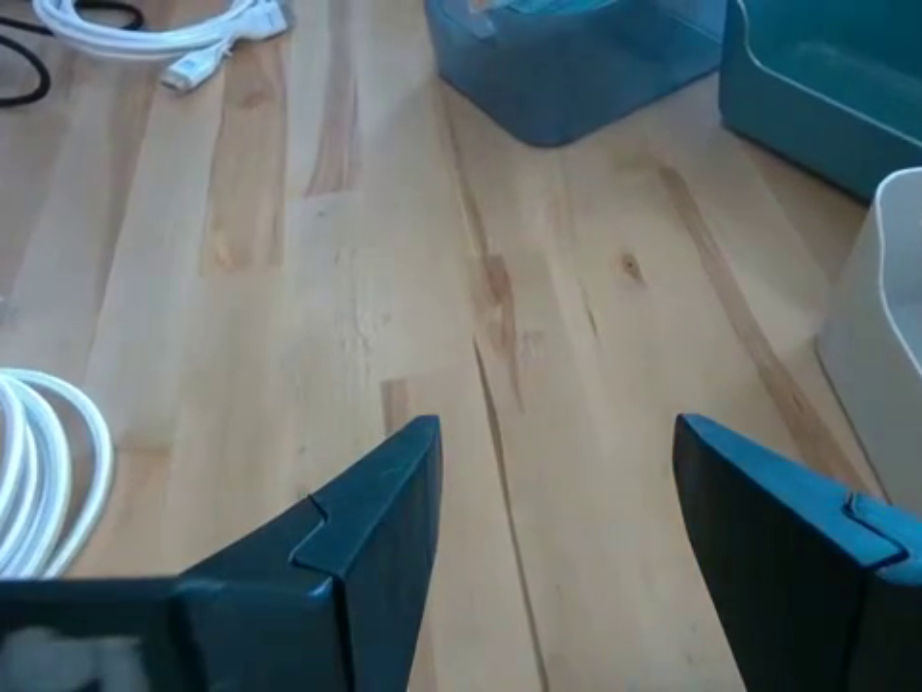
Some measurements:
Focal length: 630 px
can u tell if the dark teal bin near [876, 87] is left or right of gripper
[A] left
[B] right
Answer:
B
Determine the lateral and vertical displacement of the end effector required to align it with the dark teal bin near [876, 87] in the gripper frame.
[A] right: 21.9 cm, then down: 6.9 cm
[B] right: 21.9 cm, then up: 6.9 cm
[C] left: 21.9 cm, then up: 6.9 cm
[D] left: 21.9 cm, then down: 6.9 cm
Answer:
B
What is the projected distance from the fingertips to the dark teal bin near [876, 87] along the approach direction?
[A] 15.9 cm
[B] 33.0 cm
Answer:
B
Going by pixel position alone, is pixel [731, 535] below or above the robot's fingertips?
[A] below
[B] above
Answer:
A
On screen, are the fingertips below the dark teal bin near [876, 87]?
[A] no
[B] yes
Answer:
B
